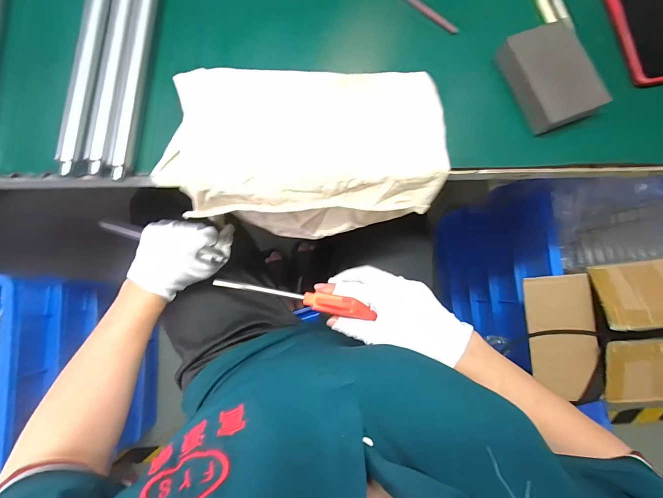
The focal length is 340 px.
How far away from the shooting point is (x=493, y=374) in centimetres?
31.3

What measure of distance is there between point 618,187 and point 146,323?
727 mm

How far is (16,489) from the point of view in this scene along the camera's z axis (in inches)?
9.72

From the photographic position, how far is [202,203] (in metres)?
0.328

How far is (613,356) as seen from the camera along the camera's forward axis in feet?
1.553

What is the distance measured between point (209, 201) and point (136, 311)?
0.154 m

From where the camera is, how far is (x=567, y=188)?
0.542m

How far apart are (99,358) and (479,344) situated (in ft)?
1.213

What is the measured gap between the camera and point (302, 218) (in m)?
0.366

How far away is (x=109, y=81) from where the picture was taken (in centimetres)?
30.9

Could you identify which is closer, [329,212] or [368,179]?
[368,179]

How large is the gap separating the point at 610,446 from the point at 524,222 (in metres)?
0.454

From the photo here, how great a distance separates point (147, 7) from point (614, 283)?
0.663 metres

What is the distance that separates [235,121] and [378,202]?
0.158 m

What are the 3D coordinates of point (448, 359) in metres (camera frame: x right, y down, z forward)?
(0.107, 0.100, 0.309)

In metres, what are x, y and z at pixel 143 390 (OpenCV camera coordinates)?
(-0.258, 0.195, 0.469)

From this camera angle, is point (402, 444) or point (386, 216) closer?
point (402, 444)

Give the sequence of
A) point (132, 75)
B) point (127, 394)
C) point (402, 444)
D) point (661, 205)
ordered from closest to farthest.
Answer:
point (402, 444) < point (132, 75) < point (127, 394) < point (661, 205)

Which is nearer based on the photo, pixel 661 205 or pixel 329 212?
pixel 329 212

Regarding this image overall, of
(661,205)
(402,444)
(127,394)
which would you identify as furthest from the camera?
(661,205)

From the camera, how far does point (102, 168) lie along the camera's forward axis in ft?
0.988

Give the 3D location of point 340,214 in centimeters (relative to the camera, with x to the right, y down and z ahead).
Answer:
(1.0, -3.8, 36.8)

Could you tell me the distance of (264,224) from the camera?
16.08 inches
